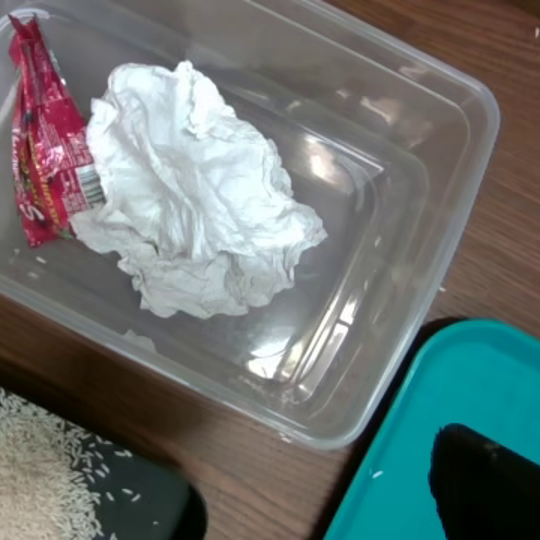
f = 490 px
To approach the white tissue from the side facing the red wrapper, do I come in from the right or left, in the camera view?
left

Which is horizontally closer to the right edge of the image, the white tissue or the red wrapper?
the white tissue

